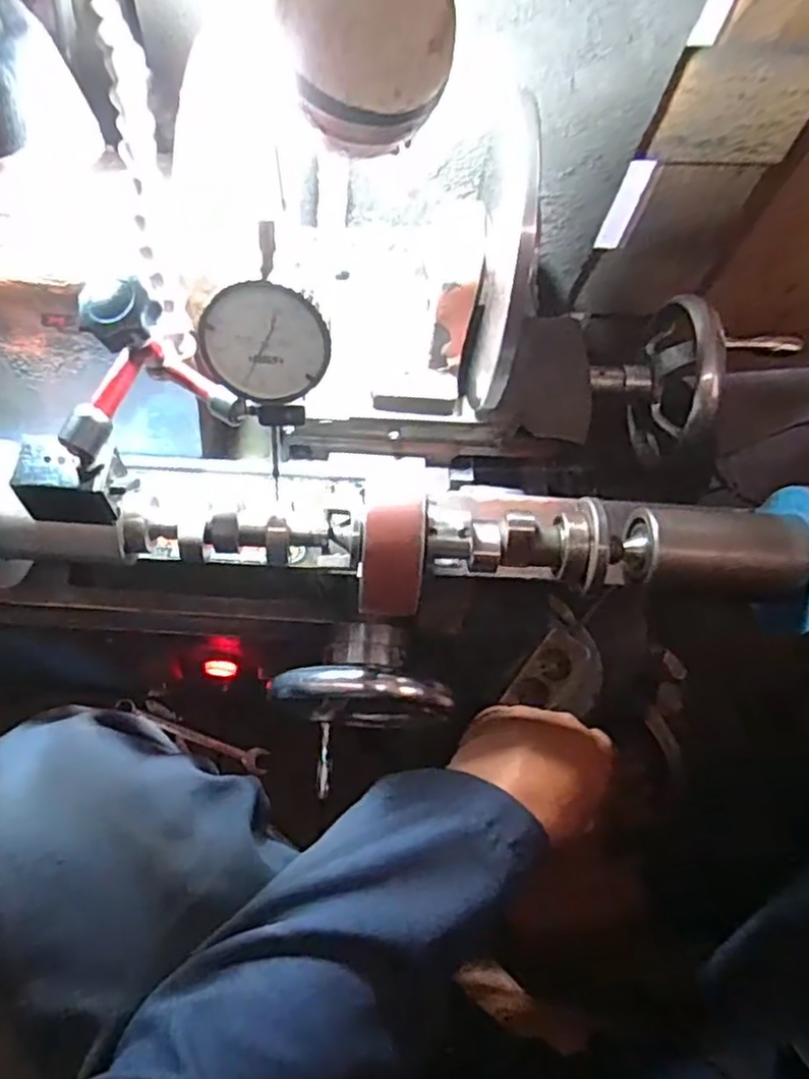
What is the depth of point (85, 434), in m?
0.311
